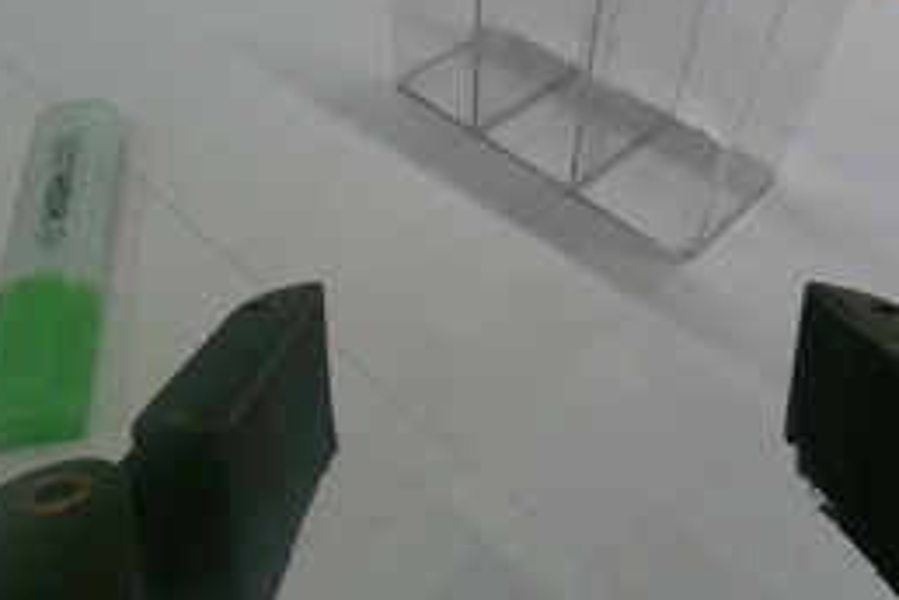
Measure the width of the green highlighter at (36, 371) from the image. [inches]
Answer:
around 1.0 in
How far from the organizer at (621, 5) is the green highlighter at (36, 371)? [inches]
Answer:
around 6.3 in
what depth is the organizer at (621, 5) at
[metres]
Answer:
around 0.182 m
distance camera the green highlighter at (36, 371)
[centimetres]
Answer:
around 17.1 cm
